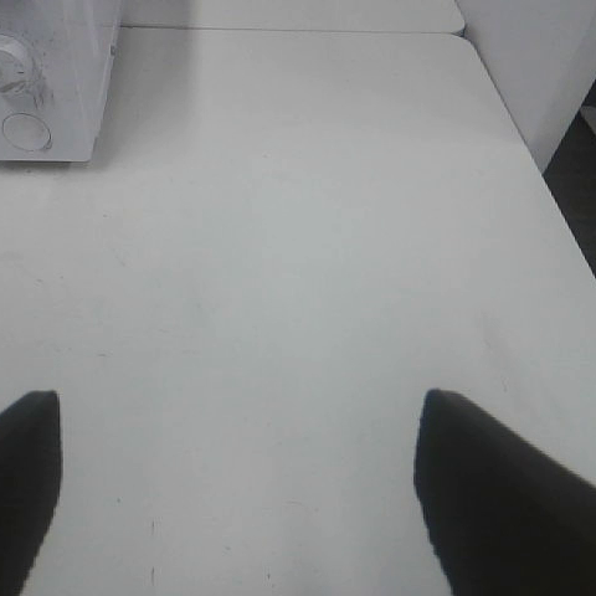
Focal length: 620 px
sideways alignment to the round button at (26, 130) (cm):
left: 15.9
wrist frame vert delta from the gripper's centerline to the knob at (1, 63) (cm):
up: 5.4
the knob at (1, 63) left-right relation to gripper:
left
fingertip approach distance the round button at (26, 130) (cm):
39.5
